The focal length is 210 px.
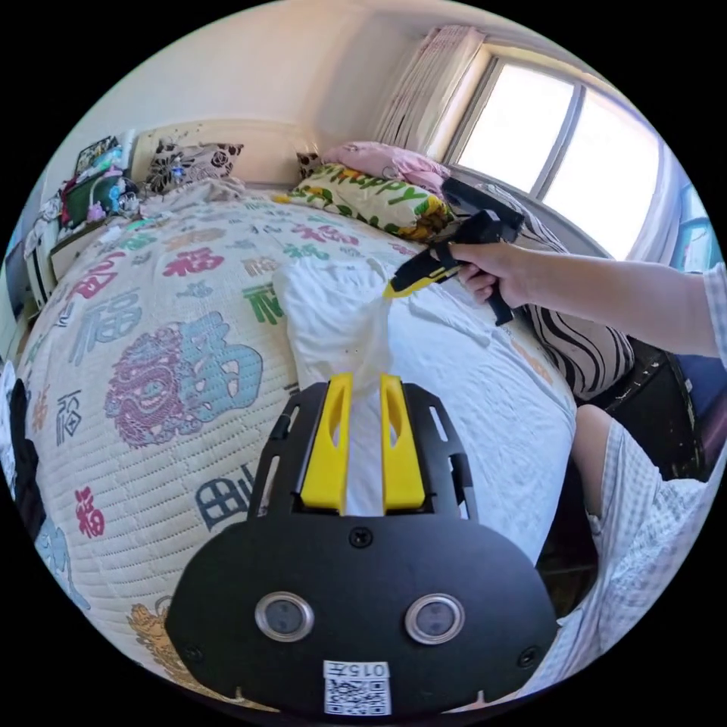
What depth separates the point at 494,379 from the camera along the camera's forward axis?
1.004ft

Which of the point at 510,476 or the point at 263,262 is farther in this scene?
the point at 263,262

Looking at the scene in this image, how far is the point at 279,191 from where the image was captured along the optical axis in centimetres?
94.0

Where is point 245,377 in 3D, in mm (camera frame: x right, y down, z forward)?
(-112, 7, 177)

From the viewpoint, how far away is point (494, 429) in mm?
235

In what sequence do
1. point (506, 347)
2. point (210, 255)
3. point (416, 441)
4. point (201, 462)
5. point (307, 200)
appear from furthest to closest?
point (307, 200)
point (506, 347)
point (210, 255)
point (201, 462)
point (416, 441)

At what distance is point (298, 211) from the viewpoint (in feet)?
2.176

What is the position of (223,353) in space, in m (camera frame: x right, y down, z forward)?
(-0.144, -0.017, 0.185)

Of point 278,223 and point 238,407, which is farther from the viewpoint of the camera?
point 278,223

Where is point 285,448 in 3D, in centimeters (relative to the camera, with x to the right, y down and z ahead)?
(-3.2, 3.0, 7.5)

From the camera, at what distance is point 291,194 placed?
778mm

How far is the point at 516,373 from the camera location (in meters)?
0.344

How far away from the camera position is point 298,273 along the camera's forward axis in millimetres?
290

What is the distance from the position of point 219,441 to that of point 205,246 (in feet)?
1.398

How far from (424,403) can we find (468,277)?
0.180 metres

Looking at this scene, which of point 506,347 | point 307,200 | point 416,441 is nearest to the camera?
point 416,441

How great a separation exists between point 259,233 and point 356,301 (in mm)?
351

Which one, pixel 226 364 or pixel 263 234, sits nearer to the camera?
pixel 226 364

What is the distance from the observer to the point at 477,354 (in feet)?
1.101

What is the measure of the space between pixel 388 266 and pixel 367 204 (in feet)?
1.852

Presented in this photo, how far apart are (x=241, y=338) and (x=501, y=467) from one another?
1.056ft

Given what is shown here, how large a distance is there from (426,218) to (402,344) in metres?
0.871

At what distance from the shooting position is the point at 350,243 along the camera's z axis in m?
0.500
